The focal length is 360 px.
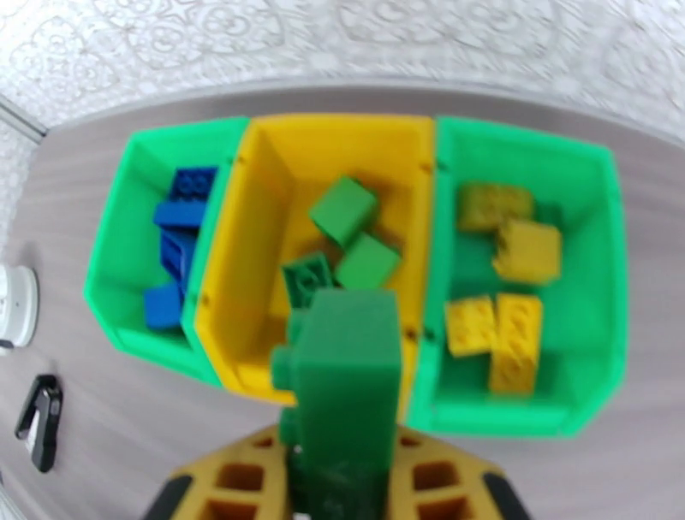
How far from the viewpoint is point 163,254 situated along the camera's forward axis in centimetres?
27.3

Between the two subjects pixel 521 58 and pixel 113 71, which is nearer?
pixel 521 58

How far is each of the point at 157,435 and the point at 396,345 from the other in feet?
1.000

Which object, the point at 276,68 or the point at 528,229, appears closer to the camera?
the point at 528,229

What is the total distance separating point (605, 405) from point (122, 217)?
409mm

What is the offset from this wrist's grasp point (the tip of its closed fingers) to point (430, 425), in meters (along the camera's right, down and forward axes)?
(0.050, 0.046, 0.098)

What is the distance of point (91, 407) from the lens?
286 mm

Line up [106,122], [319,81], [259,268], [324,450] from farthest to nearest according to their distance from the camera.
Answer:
[106,122] > [319,81] > [259,268] > [324,450]

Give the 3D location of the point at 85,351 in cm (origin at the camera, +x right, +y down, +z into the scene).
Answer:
(-27.7, 9.8, 30.3)

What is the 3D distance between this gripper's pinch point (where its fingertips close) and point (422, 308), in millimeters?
89

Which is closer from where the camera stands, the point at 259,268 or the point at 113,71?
the point at 259,268

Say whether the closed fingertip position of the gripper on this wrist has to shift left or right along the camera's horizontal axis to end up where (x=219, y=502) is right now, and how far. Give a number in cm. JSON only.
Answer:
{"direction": "left", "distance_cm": 2.6}

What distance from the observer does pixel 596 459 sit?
183 mm

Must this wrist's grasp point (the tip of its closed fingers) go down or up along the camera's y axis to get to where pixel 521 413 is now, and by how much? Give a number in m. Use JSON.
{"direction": "down", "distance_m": 0.039}

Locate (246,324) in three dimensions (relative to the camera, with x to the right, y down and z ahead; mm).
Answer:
(-62, 42, 230)

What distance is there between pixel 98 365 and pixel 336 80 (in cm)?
38.3

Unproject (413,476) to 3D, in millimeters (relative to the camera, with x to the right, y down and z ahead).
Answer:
(17, 51, 71)

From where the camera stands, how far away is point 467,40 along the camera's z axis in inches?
9.79

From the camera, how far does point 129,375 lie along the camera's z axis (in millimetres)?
283

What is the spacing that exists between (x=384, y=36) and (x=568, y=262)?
24.1cm

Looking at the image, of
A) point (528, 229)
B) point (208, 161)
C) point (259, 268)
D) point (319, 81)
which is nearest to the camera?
point (528, 229)

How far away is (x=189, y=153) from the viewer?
26.1cm

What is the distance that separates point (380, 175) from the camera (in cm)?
25.3

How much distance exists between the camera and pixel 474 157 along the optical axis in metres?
0.205

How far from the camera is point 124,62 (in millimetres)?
319

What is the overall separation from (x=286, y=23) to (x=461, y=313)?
28.2cm
